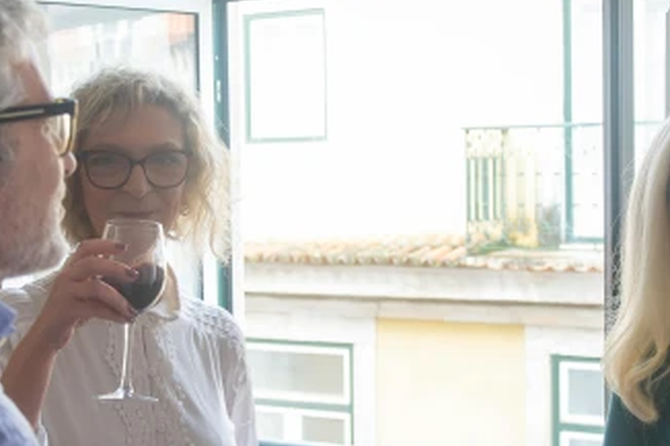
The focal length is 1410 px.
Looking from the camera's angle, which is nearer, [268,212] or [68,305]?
[68,305]

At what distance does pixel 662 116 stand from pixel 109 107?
1.25 meters

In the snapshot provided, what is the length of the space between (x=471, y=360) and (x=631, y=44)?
5.06 m

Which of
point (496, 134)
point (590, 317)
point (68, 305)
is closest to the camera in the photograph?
point (68, 305)

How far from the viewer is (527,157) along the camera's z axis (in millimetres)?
4993

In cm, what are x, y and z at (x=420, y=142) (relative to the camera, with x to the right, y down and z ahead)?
(35, -33, 578)

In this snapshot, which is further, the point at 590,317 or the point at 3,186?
the point at 590,317

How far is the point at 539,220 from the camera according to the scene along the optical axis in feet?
17.3

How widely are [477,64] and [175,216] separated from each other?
3225mm

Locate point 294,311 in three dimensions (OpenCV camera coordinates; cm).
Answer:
(-23, 50, 798)

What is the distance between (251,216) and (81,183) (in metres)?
2.60

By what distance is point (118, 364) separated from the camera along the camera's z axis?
87.9 inches

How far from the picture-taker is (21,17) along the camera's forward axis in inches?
51.8

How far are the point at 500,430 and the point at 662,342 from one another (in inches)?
220

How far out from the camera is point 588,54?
174 inches

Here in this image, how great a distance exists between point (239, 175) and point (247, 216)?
54 centimetres

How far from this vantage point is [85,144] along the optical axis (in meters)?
2.31

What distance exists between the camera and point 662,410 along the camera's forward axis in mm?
2104

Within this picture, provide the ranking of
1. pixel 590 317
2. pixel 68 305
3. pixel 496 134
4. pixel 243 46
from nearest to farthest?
pixel 68 305, pixel 243 46, pixel 496 134, pixel 590 317

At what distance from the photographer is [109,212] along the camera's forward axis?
7.54ft

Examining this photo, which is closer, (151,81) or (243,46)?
(151,81)

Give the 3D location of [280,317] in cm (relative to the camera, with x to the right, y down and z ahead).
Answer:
(-33, 57, 840)

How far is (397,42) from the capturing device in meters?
5.60
